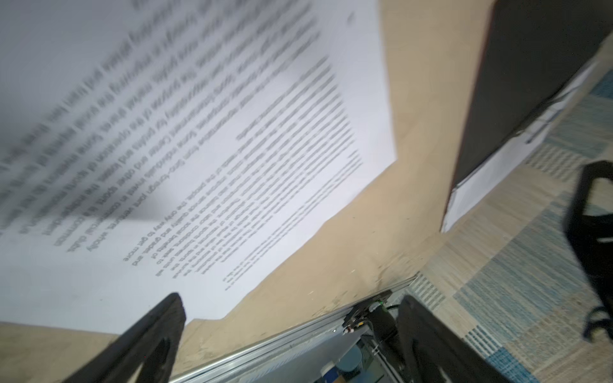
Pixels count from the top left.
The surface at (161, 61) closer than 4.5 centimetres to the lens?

no

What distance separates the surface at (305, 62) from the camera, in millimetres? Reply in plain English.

Relative to the camera, the surface at (305, 62) sits at a depth of 102 millimetres.

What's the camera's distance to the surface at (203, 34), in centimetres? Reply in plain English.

Along the camera's viewing axis, the surface at (203, 34) is 7.6 centimetres out.

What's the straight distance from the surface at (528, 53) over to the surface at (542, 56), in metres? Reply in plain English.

Taking depth into account, the surface at (528, 53) and the surface at (542, 56) are 0.045 metres apart.

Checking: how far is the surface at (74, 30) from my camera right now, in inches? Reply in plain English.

The surface at (74, 30) appears at a camera distance of 2.4 inches.

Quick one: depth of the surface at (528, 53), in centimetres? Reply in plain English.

Looking through the camera, the surface at (528, 53) is about 21.8 centimetres away.

